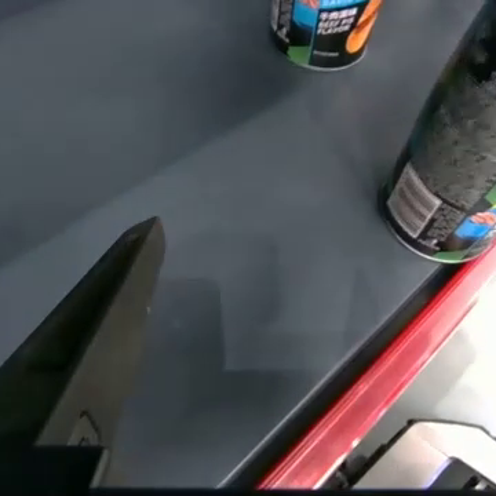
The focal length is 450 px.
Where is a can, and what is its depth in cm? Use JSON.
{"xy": [323, 28], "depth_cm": 26.8}
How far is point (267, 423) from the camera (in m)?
0.187
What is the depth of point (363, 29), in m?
0.274
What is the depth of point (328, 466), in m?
0.208
